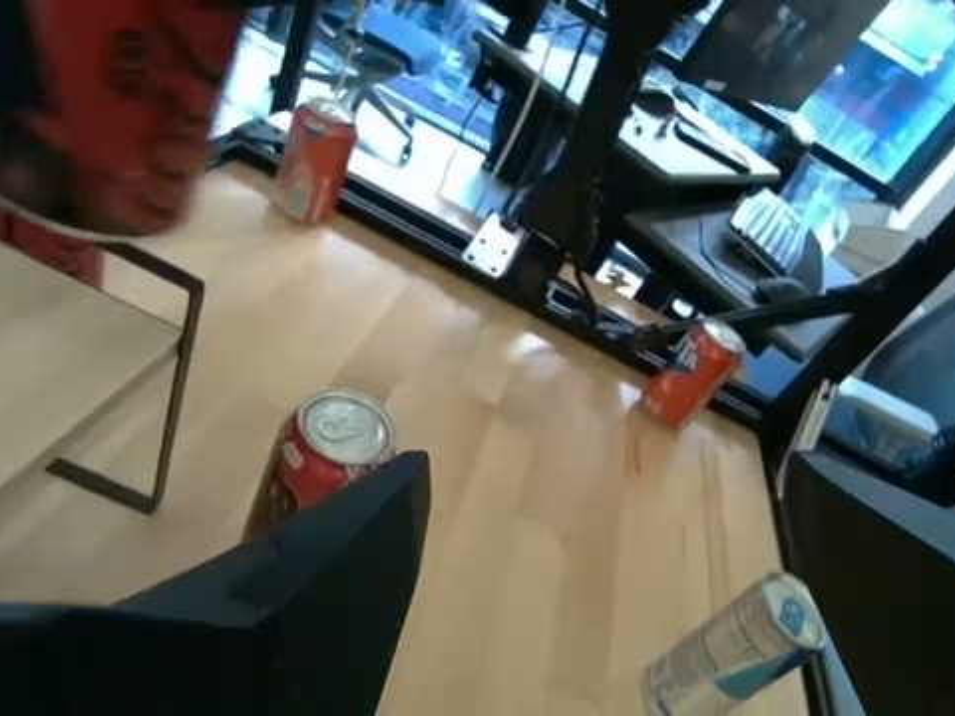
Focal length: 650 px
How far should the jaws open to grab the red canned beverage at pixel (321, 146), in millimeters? About 62 millimeters across.
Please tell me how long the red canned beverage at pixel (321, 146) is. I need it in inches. 5.1 inches end to end.
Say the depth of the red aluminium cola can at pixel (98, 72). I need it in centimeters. That's 17.9 centimeters.
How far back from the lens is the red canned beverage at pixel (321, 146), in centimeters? About 64.5 centimeters.
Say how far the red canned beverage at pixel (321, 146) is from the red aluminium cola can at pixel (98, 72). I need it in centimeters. It comes to 49.6 centimeters.
